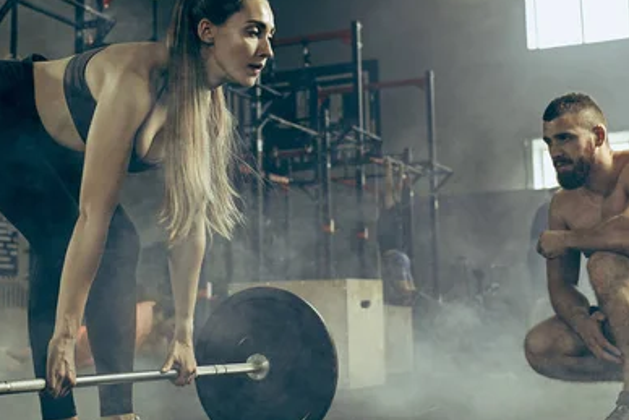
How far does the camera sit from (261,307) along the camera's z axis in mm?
2053

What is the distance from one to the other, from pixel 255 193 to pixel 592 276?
129 inches

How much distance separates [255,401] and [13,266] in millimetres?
4511

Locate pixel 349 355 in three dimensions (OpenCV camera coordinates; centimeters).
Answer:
(17, 70, 415)

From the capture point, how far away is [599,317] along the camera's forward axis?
219 centimetres

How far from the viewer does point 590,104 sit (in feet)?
7.22

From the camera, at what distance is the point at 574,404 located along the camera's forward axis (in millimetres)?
3125

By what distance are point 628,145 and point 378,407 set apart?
638 centimetres

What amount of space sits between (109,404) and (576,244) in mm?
1164

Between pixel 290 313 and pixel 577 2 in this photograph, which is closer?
pixel 290 313

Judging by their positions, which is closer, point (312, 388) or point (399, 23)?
point (312, 388)

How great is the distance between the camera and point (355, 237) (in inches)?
235

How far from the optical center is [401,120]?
9.32 metres

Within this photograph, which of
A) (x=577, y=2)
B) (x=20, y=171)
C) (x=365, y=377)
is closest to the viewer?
(x=20, y=171)

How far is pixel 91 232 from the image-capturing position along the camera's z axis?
1.35 meters

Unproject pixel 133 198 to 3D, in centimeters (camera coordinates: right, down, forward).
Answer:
(-118, -7, 568)

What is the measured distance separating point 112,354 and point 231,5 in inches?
26.7

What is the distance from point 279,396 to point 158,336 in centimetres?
217

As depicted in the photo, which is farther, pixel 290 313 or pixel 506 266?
pixel 506 266

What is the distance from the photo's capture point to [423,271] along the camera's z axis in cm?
847

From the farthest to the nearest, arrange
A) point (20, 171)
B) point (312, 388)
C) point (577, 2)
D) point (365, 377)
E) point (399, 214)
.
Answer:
point (577, 2), point (399, 214), point (365, 377), point (312, 388), point (20, 171)

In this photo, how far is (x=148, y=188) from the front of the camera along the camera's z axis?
18.8ft

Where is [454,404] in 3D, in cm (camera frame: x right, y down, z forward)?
(52, 72, 322)
